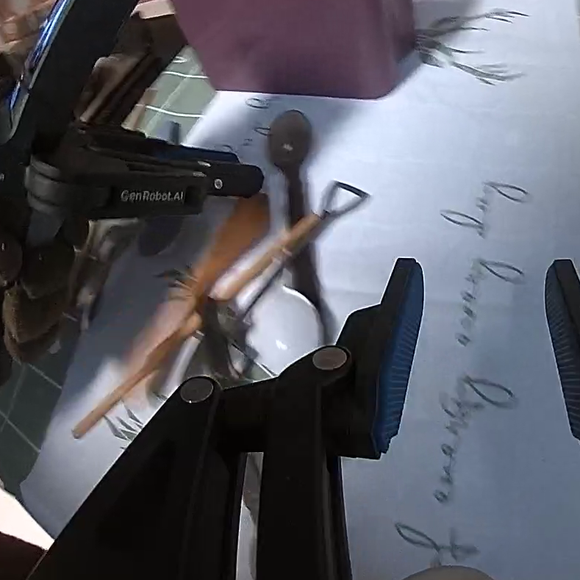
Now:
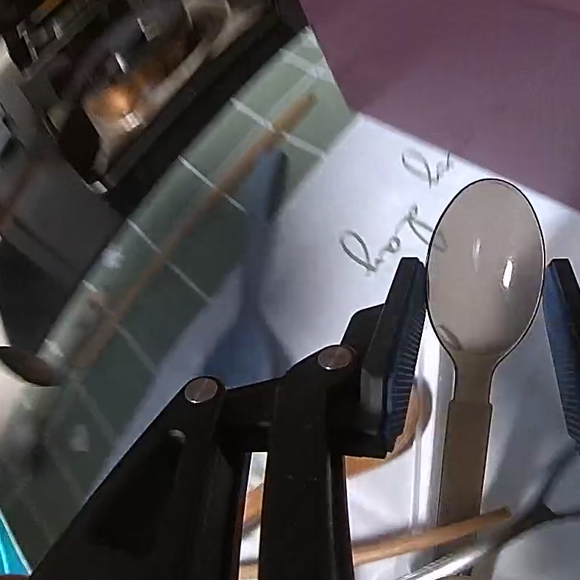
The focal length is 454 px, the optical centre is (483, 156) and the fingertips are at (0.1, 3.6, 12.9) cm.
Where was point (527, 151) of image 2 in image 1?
[309, 70]
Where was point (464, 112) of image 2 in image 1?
[276, 63]
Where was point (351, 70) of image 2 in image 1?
[214, 64]
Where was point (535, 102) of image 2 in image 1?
[303, 36]
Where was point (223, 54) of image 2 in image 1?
[122, 83]
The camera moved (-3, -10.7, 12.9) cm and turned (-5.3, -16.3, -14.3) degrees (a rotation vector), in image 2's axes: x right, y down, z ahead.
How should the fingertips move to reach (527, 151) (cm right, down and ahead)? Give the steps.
Same point in image 1: (309, 70)
Lens distortion: too large to triangulate
Depth ≈ 18.0 cm
Right of the camera = (x - centre x) · depth / focal length = (527 - 483) · 18.0 / 454 = 1.7 cm
Down from the camera = (y - centre y) · depth / focal length = (151 - 156) · 18.0 / 454 = -0.2 cm
From the fingertips = (right, down, depth) - fingertips = (1.7, -0.2, 18.0) - (0.1, 3.6, 12.9) = (1.6, -3.8, 5.1) cm
Between the fingers? no
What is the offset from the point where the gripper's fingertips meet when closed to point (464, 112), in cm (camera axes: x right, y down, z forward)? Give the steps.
Same point in image 1: (276, 63)
Lens distortion: too large to triangulate
Depth ≈ 18.4 cm
Right of the camera = (x - centre x) · depth / focal length = (464 - 483) · 18.4 / 454 = -0.8 cm
Down from the camera = (y - centre y) · depth / focal length = (112 - 156) · 18.4 / 454 = -1.8 cm
From the fingertips = (right, down, depth) - fingertips = (-0.8, -1.8, 18.4) - (0.1, 3.6, 12.9) = (-0.9, -5.4, 5.5) cm
Between the fingers? no
